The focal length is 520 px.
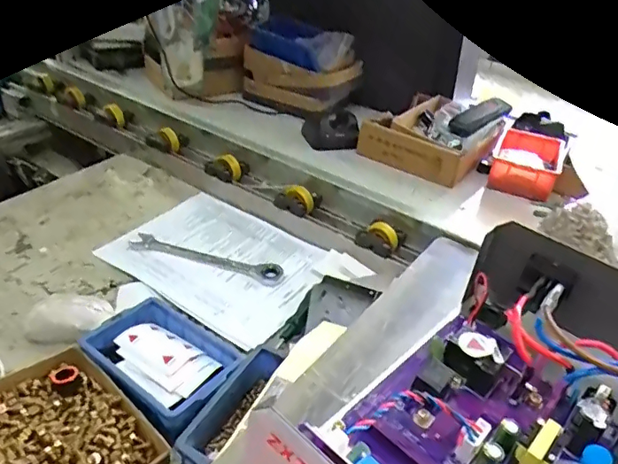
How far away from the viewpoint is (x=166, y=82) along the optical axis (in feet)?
3.261

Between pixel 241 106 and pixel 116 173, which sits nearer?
pixel 116 173

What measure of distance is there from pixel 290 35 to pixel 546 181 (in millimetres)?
556

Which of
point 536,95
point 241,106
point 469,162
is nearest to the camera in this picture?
point 469,162

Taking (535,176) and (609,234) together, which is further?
(535,176)

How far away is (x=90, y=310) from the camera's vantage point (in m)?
0.573

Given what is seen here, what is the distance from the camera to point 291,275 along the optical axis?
717 mm

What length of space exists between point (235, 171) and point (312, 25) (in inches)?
15.26

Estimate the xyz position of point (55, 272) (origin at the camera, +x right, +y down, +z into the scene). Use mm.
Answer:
(-333, 53, 689)

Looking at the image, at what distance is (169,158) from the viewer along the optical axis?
92.3cm

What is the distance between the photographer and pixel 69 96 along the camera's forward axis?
1.096 metres

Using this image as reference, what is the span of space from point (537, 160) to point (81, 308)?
2.330ft

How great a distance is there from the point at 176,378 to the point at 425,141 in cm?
50.6

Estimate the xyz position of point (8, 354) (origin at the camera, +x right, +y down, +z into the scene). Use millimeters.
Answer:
(-330, 135, 576)

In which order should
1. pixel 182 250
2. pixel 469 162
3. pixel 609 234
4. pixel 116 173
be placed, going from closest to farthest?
pixel 609 234 < pixel 182 250 < pixel 469 162 < pixel 116 173

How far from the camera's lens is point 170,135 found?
3.058 feet

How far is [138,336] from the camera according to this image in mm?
546

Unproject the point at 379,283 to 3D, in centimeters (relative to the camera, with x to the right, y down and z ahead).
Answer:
(9.1, 6.7, 67.7)

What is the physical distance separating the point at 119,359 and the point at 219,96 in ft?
2.279

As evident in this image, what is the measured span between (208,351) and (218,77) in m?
0.656

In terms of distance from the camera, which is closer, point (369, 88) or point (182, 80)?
point (182, 80)

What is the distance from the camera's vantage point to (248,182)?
2.850ft

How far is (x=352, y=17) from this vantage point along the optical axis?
1.129 m
